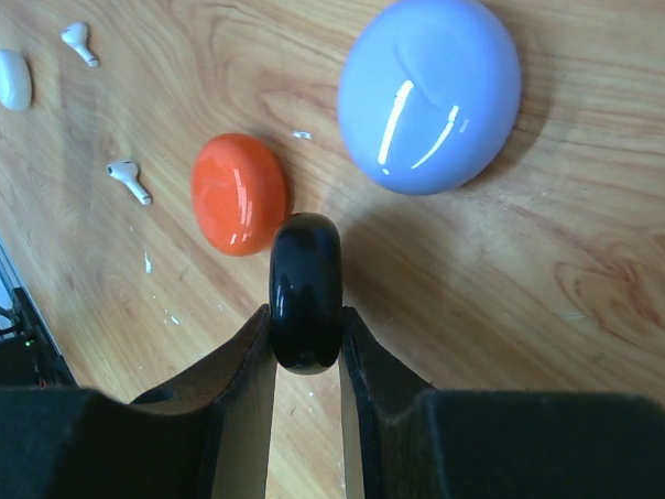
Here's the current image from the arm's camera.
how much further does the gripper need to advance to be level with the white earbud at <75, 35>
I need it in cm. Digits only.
20.0
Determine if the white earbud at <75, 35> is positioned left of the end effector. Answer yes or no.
yes
